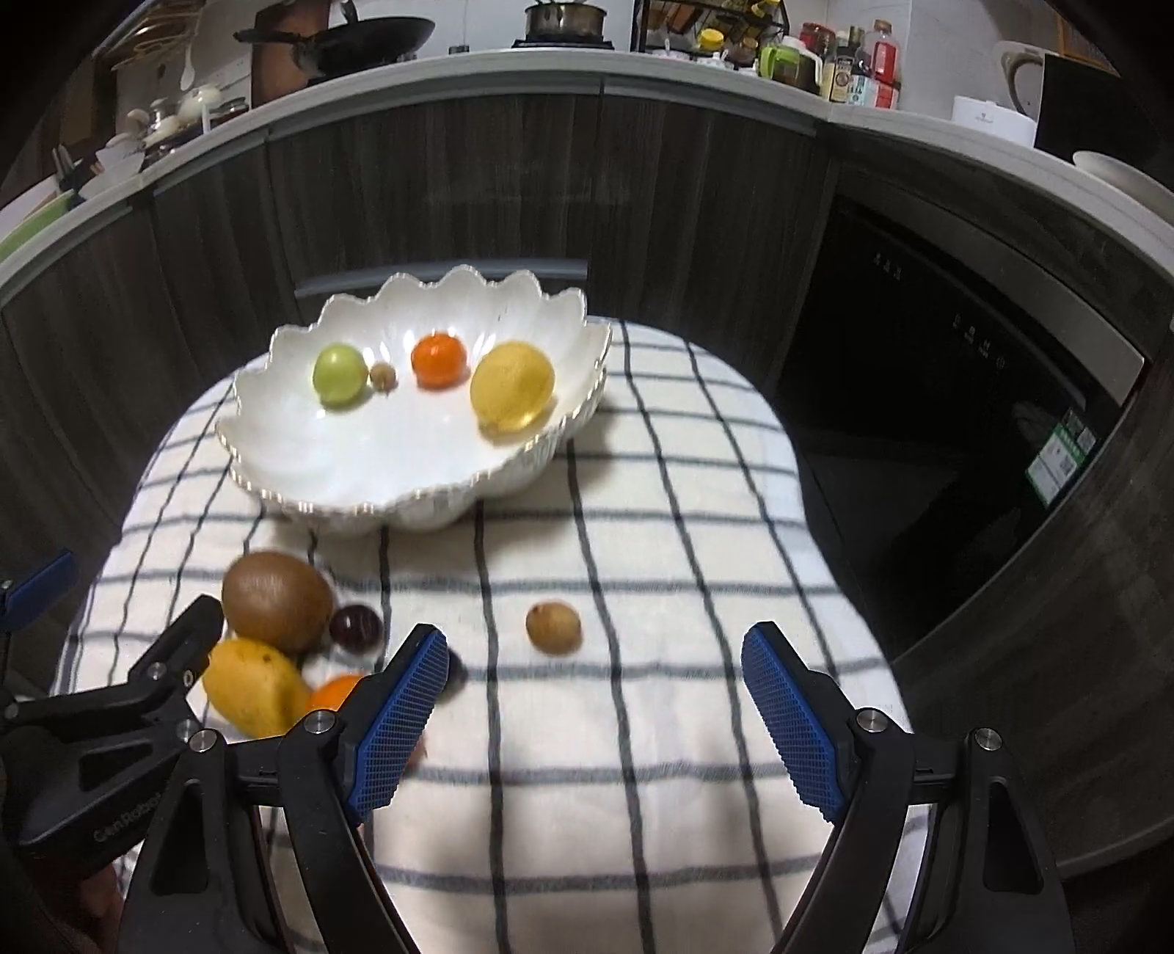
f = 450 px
> Give your best guess for how wide the loose longan is. Tell me briefly.
27 millimeters, roughly.
> What depth does the camera see the white scalloped bowl at? Tell me briefly.
Looks like 277 millimeters.
> If I drew a straight line from the mango located at [253, 694] to the white scalloped bowl located at [382, 483], how long would it be? Tell me briefly.
Best guess: 164 millimeters.
> depth from camera for the kiwi
Answer in a sentence.
I'd estimate 177 millimeters.
